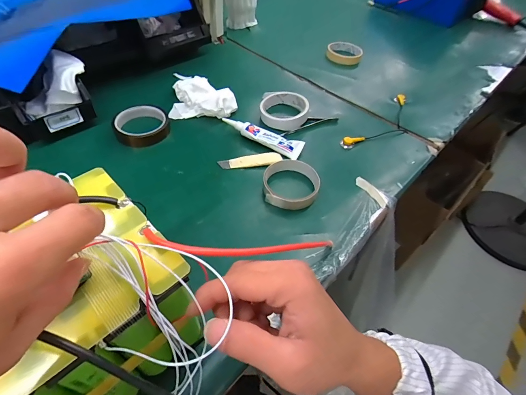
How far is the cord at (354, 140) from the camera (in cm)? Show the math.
Endpoints: (342, 146), (406, 96)
Physical size ≈ 15.4 cm
Size in pixels = √((406 - 342)² + (146 - 96)²) = 81 px
Focal length ≈ 300 px
Depth = focal length · physical size / size in pixels = 300 · 15.4 / 81 = 57.0 cm
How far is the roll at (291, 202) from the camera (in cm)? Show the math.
Endpoints: (263, 184), (320, 184)
Physical size ≈ 8.6 cm
Size in pixels = 320 - 263 = 57 px
Depth = focal length · physical size / size in pixels = 300 · 8.6 / 57 = 45.3 cm
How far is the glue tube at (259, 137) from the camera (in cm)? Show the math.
Endpoints: (221, 119), (303, 148)
Physical size ≈ 15.0 cm
Size in pixels = √((303 - 221)² + (148 - 119)²) = 87 px
Depth = focal length · physical size / size in pixels = 300 · 15.0 / 87 = 51.7 cm
